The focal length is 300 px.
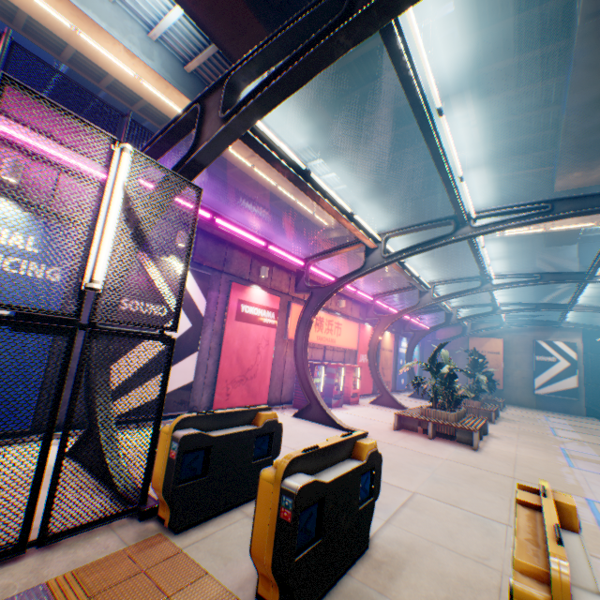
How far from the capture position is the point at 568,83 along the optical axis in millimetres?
11758

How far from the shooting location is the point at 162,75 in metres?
13.6

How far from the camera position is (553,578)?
5.69 feet

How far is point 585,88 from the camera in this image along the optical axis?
11844 mm

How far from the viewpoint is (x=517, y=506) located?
2732 mm

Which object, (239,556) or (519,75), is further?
(519,75)

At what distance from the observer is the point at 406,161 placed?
1980cm

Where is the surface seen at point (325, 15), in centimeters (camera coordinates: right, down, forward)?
(35, -382, 403)

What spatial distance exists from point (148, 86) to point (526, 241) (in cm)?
3123

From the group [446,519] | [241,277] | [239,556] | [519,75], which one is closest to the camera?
[239,556]

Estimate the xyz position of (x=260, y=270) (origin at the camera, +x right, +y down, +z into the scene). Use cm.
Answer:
(-155, -115, 1166)

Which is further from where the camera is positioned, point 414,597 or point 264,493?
point 414,597

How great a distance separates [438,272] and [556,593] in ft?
108

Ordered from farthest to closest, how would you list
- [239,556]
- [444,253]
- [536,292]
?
[444,253] > [536,292] > [239,556]

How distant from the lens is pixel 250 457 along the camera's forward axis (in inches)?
191

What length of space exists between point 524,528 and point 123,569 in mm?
3847

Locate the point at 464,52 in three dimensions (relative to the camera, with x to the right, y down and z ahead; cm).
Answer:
(684, -1027, 1247)

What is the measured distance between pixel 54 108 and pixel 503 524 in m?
8.69

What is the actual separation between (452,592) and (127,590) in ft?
11.2

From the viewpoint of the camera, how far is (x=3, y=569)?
2971 millimetres

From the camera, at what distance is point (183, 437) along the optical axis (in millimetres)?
3893

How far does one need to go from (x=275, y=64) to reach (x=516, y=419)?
67.8 ft

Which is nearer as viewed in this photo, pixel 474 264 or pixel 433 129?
pixel 433 129
